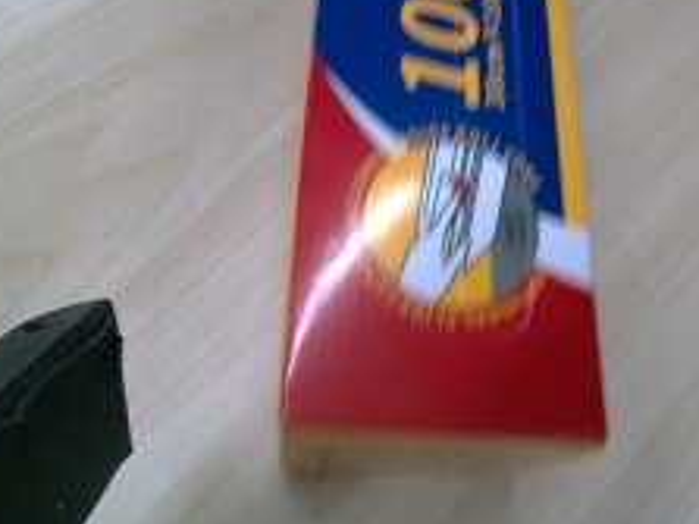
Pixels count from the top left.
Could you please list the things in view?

A colourful box, a black gripper finger and a light wooden surface.

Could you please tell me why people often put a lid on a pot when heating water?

A lid keeps the heat in, so the water boils faster.

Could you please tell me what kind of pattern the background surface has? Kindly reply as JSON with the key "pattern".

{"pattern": "wood grain"}

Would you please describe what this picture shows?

A shiny red and blue box with yellow details and a round emblem lies on a pale wooden surface, with a black gripper finger at the left edge.

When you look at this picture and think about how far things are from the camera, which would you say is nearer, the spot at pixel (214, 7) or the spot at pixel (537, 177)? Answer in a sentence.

That would be the spot at pixel (537, 177).

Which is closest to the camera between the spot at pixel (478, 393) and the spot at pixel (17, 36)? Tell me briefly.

Should be the spot at pixel (478, 393).

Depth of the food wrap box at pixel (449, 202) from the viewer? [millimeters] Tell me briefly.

131 mm or so.

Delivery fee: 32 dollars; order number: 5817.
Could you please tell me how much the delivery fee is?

The delivery fee is 32 dollars.

